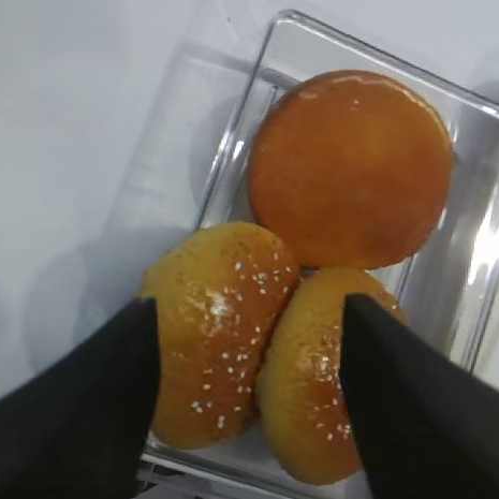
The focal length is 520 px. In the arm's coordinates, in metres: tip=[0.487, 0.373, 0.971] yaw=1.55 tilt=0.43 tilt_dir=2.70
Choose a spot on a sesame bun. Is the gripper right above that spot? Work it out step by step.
Sesame bun: at (305, 421)
Spot straight below the gripper: (211, 317)
Offset right in the image ≈ 0.036 m
Offset up in the image ≈ -0.039 m
Image right, in the arm's axes = (cos(yaw), sin(yaw)) = (cos(1.55), sin(1.55)) = (0.021, 1.000)
Image up, in the arm's axes = (-sin(yaw), cos(yaw)) = (-1.000, 0.021)
Move = offset right × image right + offset up × image up = 0.036 × (0.021, 1.000) + (-0.039) × (-1.000, 0.021) = (0.040, 0.035) m
Goal = tip + move = (0.487, 0.373) + (0.040, 0.035) = (0.527, 0.408) m
Distance to move = √(0.040² + 0.035²) = 0.053 m
Lined up (within 0.02 m)? 0.053 ≥ 0.02, so no
